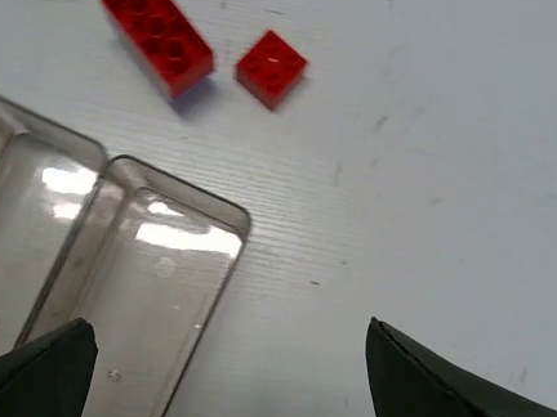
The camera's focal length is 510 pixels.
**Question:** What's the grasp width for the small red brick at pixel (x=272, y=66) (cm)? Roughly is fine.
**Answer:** Close to 3 centimeters.

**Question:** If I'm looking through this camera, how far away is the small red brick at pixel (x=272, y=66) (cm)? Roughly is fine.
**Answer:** Depth: 30 centimeters.

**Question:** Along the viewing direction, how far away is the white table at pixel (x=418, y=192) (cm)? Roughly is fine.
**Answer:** Depth: 31 centimeters.

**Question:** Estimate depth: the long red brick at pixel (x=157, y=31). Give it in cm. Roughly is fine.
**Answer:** It's roughly 28 centimeters from the lens.

